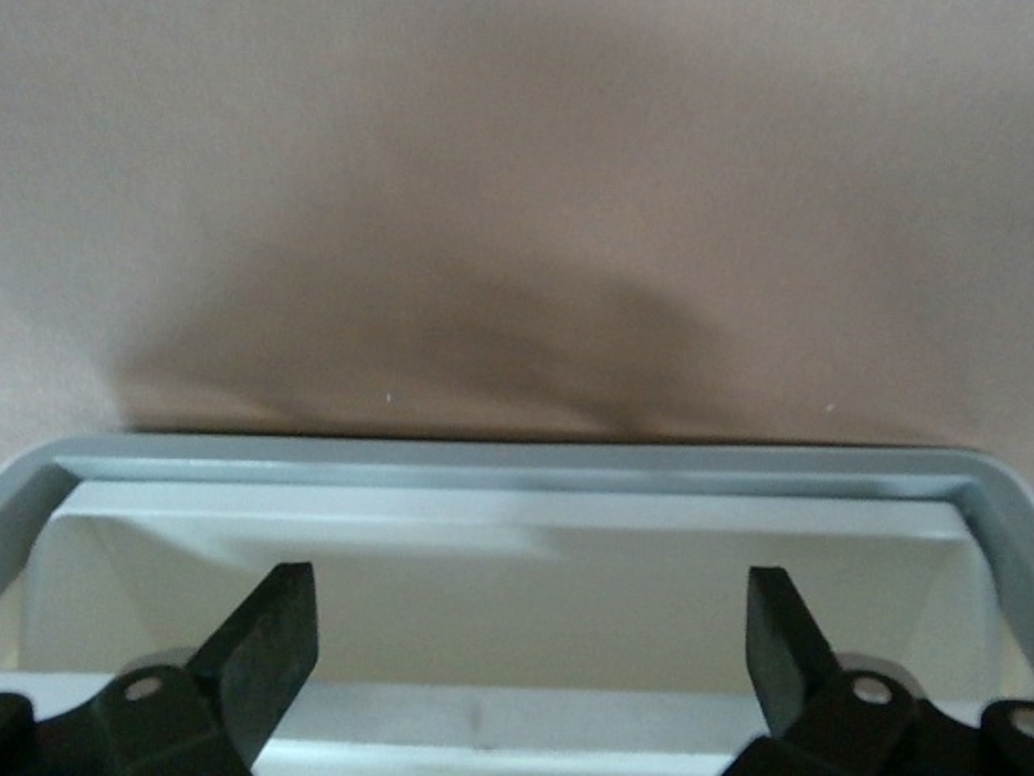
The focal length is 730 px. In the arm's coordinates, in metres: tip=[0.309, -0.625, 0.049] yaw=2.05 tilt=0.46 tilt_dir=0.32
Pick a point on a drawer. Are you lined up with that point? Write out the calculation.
Drawer: at (517, 520)
Spot straight below the gripper: (545, 516)
Offset right in the image ≈ -0.007 m
Offset up in the image ≈ -0.001 m
Image right, in the arm's axes = (cos(yaw), sin(yaw)) = (cos(2.05), sin(2.05)) = (-0.461, 0.887)
Image up, in the arm's axes = (-sin(yaw), cos(yaw)) = (-0.887, -0.461)
Move = offset right × image right + offset up × image up = -0.007 × (-0.461, 0.887) + (-0.001) × (-0.887, -0.461) = (0.004, -0.006) m
New position = tip + move = (0.309, -0.625) + (0.004, -0.006) = (0.313, -0.631) m
Distance to move = √(0.004² + (-0.006)²) = 0.007 m
Lined up (within 0.02 m)? 0.007 < 0.02, so yes
